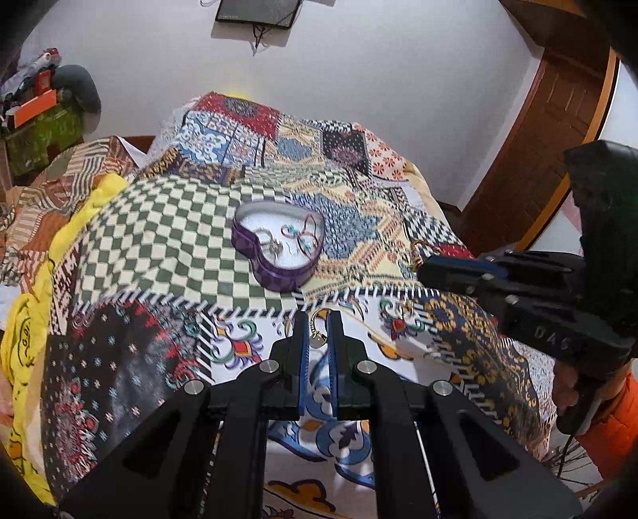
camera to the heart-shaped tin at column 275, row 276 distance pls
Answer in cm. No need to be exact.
21 centimeters
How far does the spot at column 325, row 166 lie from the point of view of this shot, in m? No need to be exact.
0.53 meters
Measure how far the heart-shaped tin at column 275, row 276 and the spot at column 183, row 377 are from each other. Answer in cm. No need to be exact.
12 centimeters
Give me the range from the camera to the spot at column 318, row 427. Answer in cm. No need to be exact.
12 centimeters
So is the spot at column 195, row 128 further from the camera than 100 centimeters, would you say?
no
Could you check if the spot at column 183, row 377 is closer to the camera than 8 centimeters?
no
